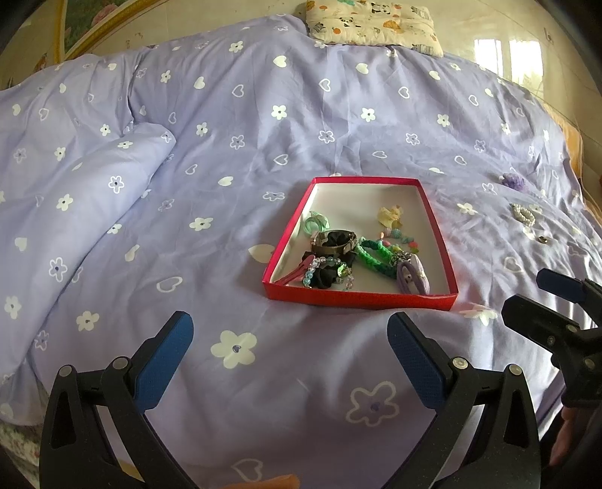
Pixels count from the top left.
Question: What distance separates point (299, 262) from the camera, in centimeters?
Answer: I'd say 30.2 centimetres.

Question: What distance separates point (188, 166) from the camera, in centimeters?
Answer: I'd say 57.0 centimetres.

Question: What distance separates point (341, 304) from the camera, in centimeters?
Answer: I'd say 22.9 centimetres.

Question: What distance separates point (199, 67) from the camera, in centimeters?
Answer: I'd say 49.0 centimetres.

Question: What distance separates point (181, 243) from the camera, in centimeters?
Answer: I'd say 35.3 centimetres.

Question: What distance separates point (459, 186) from the camera, in centimeters?
Answer: I'd say 38.8 centimetres.

Question: In the actual world, point (341, 304) is how far from point (113, 231), in centimeters?
Answer: roughly 48.5 centimetres

